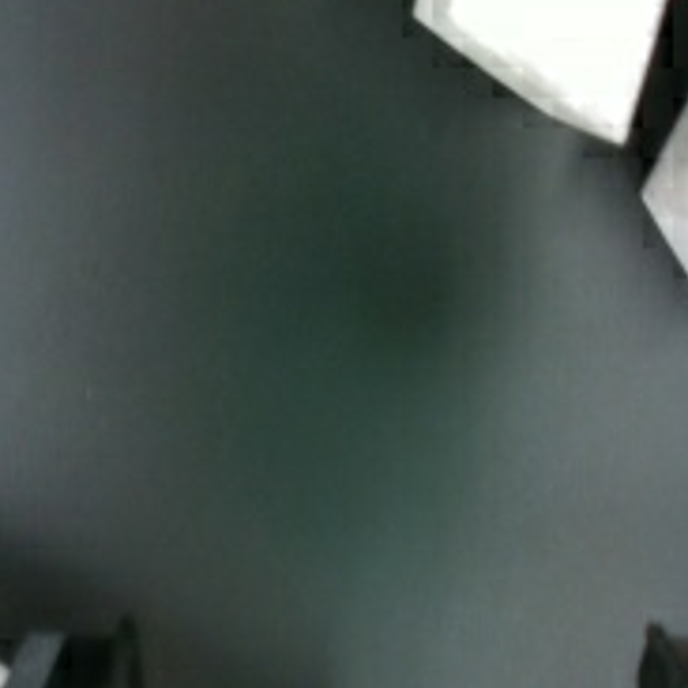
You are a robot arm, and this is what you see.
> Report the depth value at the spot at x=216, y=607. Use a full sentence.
In this image, the depth of the spot at x=216, y=607 is roughly 13.6 centimeters.
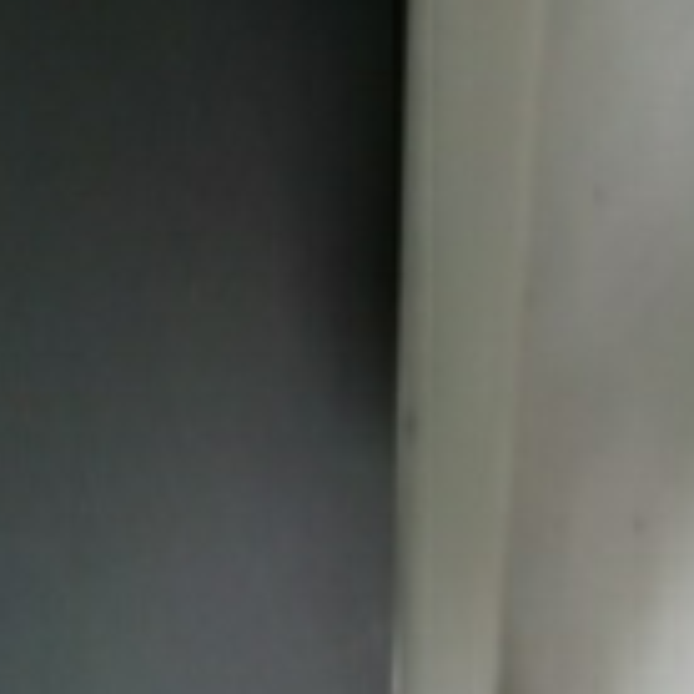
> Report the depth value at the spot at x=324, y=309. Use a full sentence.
In this image, the depth of the spot at x=324, y=309 is roughly 9.6 centimeters.
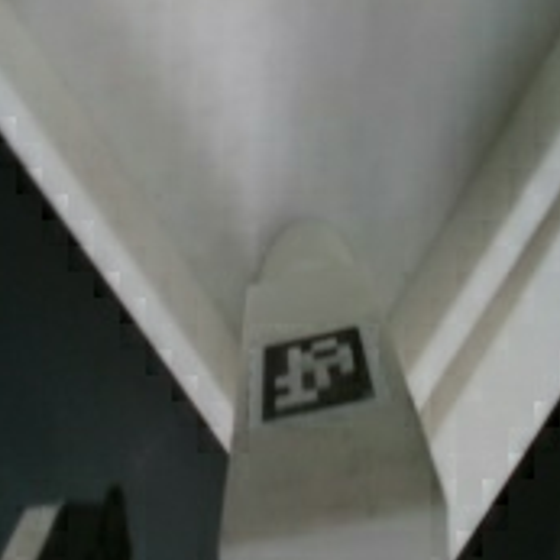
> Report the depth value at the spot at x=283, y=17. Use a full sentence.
In this image, the depth of the spot at x=283, y=17 is roughly 13.8 centimeters.
